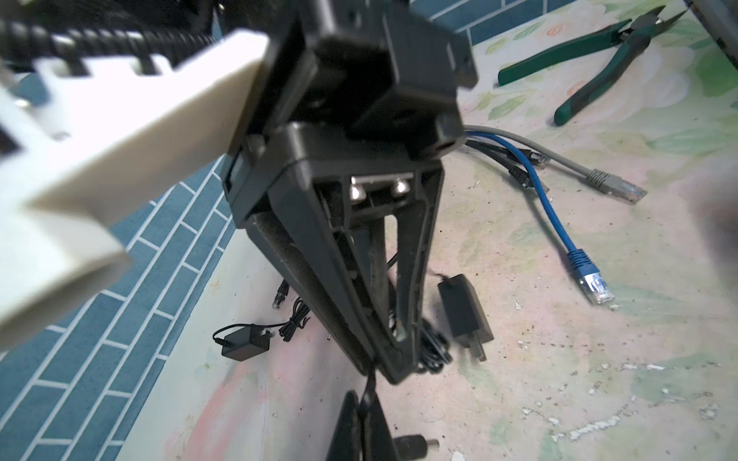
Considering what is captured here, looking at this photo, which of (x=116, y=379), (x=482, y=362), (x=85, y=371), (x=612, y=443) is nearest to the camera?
(x=612, y=443)

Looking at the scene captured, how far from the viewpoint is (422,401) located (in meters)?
0.229

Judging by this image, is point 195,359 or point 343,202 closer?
point 343,202

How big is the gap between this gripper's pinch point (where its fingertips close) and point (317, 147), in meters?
0.081

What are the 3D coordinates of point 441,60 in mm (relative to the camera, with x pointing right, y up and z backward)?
(23, 50, -72)

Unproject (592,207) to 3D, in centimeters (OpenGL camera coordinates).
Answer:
(21.8, 3.9, -24.1)

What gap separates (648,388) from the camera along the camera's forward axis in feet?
0.555

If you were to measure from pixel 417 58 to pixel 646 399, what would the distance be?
24.1 cm

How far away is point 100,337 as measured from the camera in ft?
1.319

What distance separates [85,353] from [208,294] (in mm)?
176

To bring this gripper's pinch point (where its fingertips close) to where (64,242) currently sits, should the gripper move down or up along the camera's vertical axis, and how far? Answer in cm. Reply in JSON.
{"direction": "up", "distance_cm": 5.3}

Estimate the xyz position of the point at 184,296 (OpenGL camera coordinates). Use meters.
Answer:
(-0.341, -0.081, -0.506)

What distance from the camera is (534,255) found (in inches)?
9.59

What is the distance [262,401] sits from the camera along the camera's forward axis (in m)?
0.310

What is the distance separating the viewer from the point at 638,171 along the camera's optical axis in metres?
0.238

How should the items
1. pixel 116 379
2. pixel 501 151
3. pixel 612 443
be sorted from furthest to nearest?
pixel 116 379 → pixel 501 151 → pixel 612 443

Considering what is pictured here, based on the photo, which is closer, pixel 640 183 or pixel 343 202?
pixel 343 202

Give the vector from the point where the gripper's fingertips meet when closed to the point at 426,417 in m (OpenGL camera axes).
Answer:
(0.058, -0.081, -0.127)

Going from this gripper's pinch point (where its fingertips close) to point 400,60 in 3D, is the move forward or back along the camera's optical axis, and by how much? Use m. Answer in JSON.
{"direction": "back", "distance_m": 0.031}

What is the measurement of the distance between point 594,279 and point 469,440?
154mm

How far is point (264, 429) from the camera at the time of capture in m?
0.290

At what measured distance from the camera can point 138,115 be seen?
0.062 m

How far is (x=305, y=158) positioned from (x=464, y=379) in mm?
225

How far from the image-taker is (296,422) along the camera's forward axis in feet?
0.906

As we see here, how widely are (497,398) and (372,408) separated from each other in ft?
0.570

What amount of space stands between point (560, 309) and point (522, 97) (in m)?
0.282

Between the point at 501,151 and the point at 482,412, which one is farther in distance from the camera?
the point at 501,151
